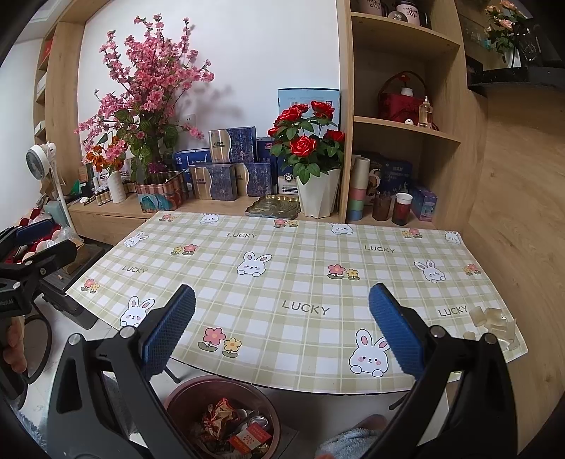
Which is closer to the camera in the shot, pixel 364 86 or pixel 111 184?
pixel 364 86

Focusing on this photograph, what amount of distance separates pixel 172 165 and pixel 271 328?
1059 mm

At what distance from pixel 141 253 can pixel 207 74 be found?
2.537 ft

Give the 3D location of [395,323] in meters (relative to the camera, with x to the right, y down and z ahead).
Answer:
(0.050, 0.043, 0.080)

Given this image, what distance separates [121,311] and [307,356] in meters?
0.41

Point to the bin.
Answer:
(222, 417)

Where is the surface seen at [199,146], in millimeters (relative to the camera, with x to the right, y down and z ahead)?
(-469, -452, 1106)

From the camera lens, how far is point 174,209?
0.92 metres

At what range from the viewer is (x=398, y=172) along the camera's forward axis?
88.5cm

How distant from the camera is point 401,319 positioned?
0.08 meters

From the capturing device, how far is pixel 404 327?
0.07 metres

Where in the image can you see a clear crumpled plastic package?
(493, 323)

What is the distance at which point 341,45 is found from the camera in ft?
2.06

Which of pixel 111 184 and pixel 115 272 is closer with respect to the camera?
pixel 115 272

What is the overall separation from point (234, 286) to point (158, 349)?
16.19 inches

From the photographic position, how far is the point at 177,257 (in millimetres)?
556

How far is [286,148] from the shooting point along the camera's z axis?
690 mm

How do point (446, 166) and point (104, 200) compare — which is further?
point (104, 200)

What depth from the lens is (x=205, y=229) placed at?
2.275 feet
